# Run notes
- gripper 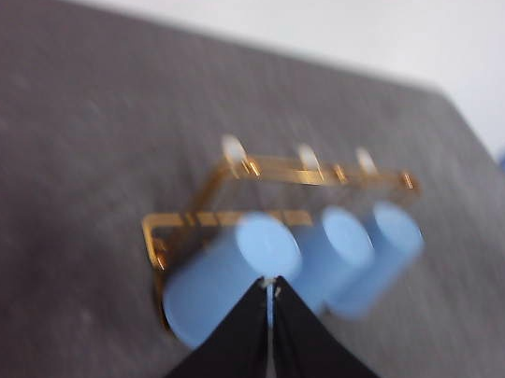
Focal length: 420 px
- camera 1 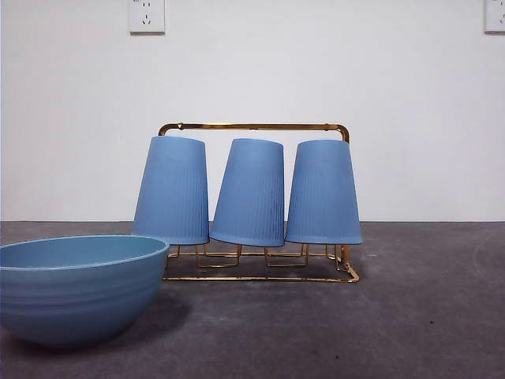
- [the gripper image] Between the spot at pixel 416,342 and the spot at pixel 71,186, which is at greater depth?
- The spot at pixel 416,342.
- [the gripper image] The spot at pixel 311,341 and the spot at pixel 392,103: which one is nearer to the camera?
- The spot at pixel 311,341.
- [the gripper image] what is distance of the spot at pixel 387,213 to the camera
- 42.0cm.
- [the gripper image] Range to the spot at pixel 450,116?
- 103.4cm.
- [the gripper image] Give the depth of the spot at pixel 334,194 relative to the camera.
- 63.9cm.
